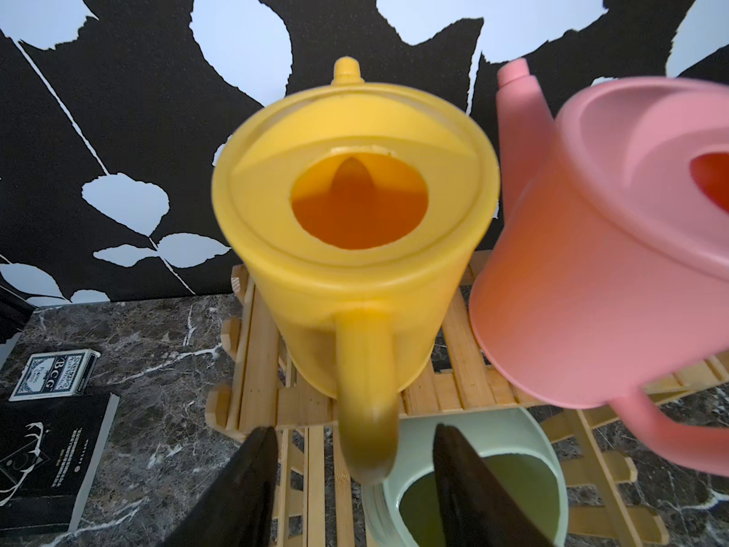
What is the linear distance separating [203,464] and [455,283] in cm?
45.2

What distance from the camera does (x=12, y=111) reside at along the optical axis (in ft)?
0.929

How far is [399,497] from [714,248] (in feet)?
0.604

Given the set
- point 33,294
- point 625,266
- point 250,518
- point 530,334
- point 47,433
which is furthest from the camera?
point 33,294

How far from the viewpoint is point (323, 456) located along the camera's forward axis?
38.7 centimetres

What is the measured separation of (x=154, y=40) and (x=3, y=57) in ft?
0.438

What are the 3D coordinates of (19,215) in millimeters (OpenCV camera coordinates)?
(-446, -70, 377)

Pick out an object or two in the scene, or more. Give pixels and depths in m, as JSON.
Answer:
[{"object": "pink can", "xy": [586, 293], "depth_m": 0.113}]

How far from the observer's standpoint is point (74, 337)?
495 mm

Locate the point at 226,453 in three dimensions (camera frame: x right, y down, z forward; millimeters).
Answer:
(-184, 224, 407)

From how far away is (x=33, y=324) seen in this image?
50.6 cm

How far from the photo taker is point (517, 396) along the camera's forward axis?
0.177m

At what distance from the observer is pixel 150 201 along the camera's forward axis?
384 millimetres

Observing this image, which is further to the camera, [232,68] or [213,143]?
[213,143]

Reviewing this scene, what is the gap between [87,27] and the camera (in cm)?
24.2

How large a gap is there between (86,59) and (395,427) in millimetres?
380

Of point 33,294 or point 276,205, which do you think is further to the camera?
point 33,294

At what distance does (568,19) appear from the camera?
0.278m
